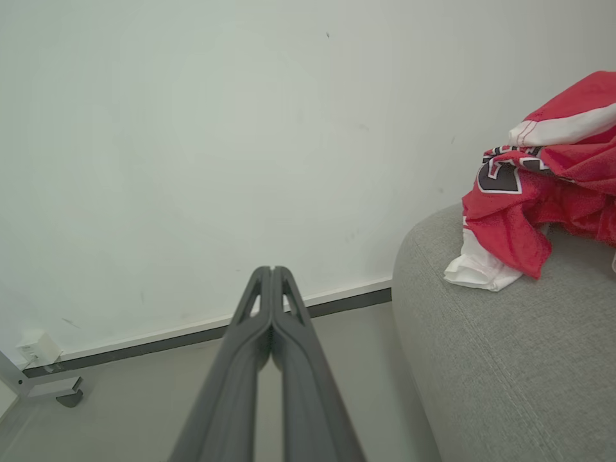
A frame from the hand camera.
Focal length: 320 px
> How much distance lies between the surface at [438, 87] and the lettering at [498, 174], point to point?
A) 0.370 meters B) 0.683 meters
A
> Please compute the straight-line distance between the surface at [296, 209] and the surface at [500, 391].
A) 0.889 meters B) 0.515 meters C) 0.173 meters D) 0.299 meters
B
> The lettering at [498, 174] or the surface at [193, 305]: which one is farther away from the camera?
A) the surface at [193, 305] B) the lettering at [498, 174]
A
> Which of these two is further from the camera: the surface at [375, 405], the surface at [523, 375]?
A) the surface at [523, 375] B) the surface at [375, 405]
B
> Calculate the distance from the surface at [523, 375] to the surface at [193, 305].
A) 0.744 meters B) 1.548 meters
A
